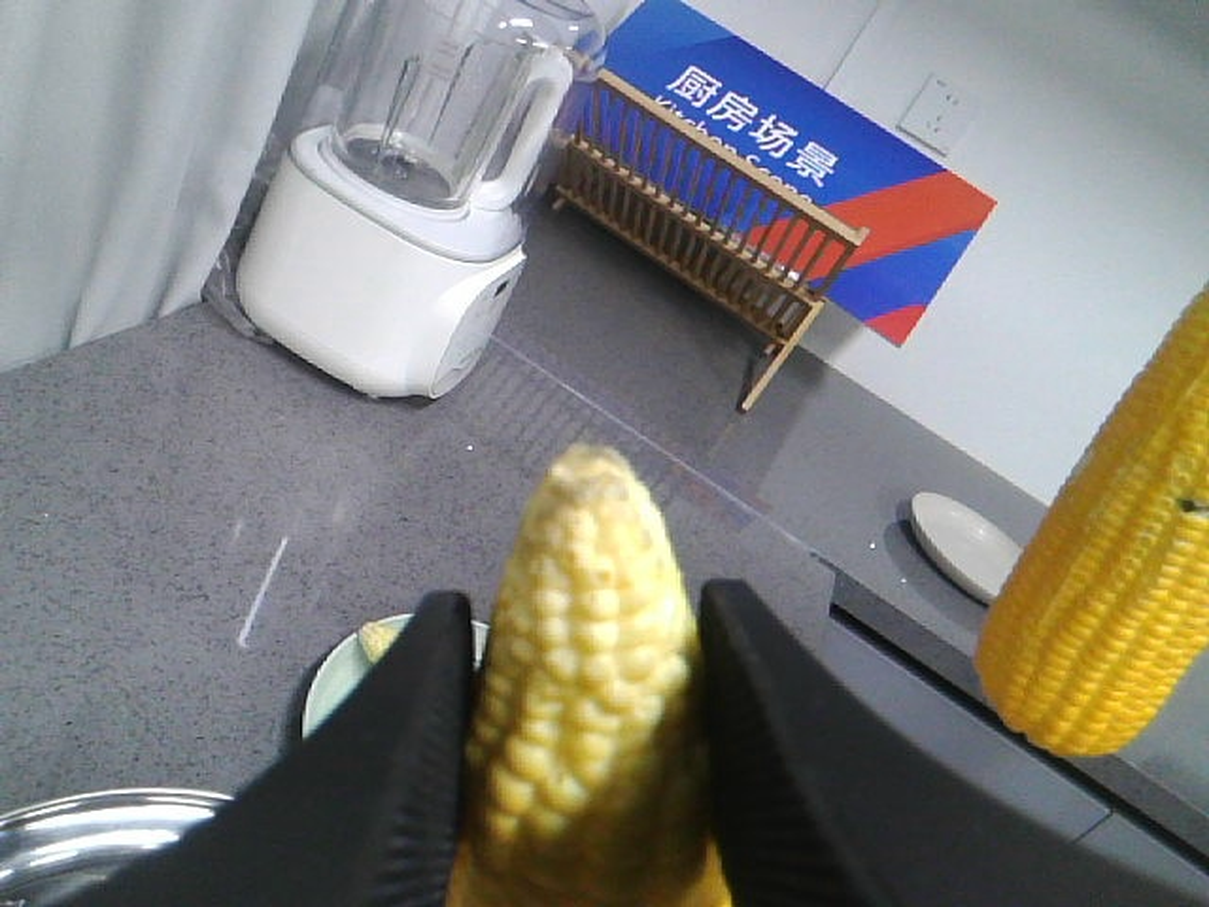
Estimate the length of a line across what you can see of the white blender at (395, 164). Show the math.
True span ≈ 19.9 cm
Edge pixels: (309, 128), (521, 217)
Span in the image = √((521 - 309)² + (217 - 128)²) = 230 px
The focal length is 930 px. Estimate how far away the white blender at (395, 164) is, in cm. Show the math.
Distance = focal length × true span / span in the image = 930 × 19.9 / 230 = 80.5 cm
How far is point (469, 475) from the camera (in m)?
0.822
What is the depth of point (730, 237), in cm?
125.5
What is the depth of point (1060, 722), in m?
0.279
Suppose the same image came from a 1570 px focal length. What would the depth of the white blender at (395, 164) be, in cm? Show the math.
Distance = focal length × true span / span in the image = 1570 × 19.9 / 230 = 135.8 cm
